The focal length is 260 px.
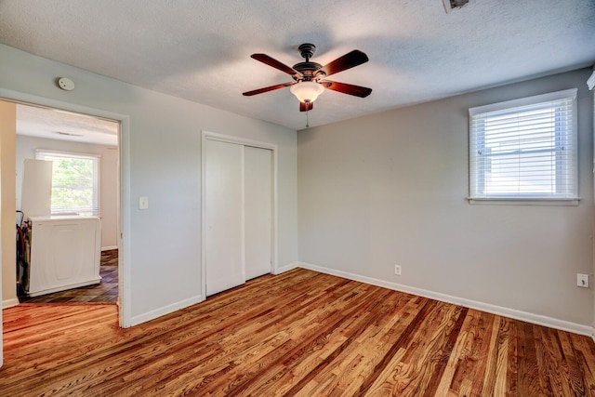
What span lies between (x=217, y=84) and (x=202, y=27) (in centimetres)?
90

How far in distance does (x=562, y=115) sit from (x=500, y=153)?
1.81 ft

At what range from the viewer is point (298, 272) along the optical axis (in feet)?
14.1

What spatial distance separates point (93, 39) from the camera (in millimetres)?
1877

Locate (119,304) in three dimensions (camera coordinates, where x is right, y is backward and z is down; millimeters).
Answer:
(-1840, -2691, 1095)

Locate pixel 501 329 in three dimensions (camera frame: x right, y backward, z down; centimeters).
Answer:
(194, -248, 125)

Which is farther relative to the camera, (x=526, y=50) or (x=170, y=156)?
(x=170, y=156)

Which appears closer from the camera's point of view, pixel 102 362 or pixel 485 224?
pixel 102 362

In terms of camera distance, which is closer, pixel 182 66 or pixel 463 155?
pixel 182 66

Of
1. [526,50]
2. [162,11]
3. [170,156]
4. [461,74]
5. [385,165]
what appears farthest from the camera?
[385,165]

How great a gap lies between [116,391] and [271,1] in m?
2.66

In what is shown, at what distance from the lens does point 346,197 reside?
13.1ft

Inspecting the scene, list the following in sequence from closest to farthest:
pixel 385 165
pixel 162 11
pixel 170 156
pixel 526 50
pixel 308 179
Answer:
pixel 162 11 → pixel 526 50 → pixel 170 156 → pixel 385 165 → pixel 308 179

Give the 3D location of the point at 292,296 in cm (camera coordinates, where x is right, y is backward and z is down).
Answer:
(-7, -333, 125)

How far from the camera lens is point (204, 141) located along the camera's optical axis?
10.6 ft

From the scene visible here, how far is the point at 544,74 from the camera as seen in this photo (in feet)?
8.13

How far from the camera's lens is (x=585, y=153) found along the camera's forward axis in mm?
2338

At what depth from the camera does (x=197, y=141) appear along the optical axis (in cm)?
318

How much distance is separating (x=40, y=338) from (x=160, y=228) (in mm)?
1355

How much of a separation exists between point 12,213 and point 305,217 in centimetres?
379

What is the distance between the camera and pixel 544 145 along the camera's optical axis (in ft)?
8.25

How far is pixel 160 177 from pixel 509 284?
389 centimetres

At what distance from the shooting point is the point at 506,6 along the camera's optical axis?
157 cm
